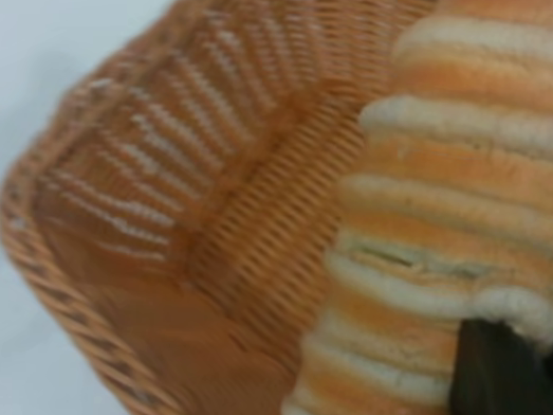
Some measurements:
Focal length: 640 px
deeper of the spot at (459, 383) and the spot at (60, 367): The spot at (60, 367)
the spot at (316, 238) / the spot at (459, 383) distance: 20.7 cm
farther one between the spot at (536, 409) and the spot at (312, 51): The spot at (312, 51)
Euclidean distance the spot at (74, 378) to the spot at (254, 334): 10.0 cm
